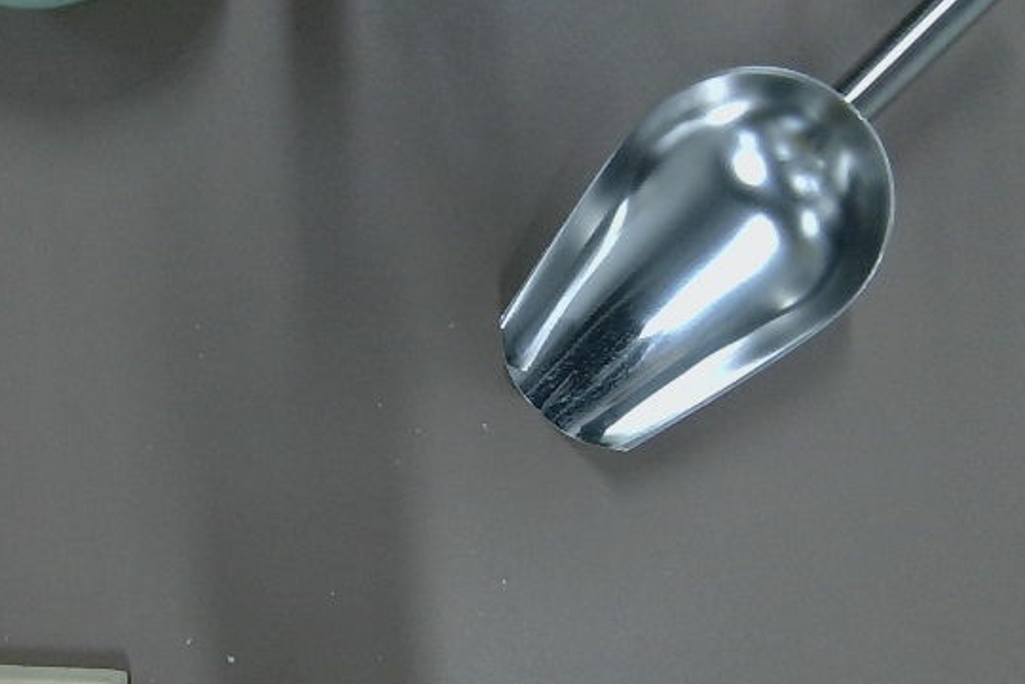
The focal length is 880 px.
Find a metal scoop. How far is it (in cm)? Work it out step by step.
Pixel: (703, 257)
Opposite edges: (693, 84), (844, 310)
Apparent span = sqrt((844 - 693)**2 + (310 - 84)**2) = 272 px
Physical span ~ 9.4 cm
Distance from the camera = focal length * physical span / apparent span = 880 * 9.4 / 272 = 30.4 cm
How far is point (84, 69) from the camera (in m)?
0.369
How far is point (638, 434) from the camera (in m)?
0.324
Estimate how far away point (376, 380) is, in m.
0.359
